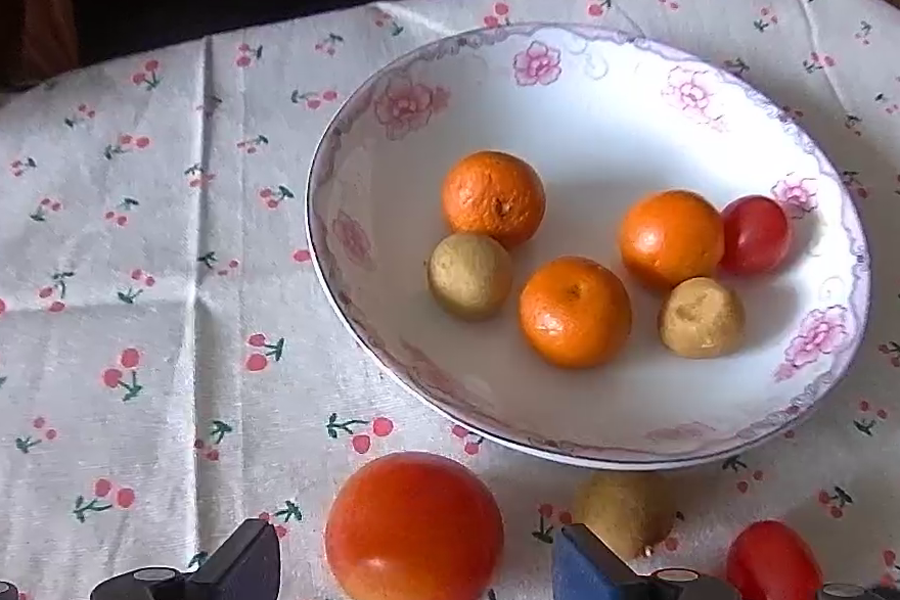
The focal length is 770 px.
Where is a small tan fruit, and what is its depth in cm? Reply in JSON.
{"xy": [470, 270], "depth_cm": 22.2}
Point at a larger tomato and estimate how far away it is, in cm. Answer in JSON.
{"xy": [413, 528], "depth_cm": 17.3}
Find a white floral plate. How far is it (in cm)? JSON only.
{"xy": [618, 118], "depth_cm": 28.2}
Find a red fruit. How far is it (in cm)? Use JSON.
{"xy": [771, 565], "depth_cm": 18.2}
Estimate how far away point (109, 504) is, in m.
0.209
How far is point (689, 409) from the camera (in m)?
0.216
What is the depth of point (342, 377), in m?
0.235
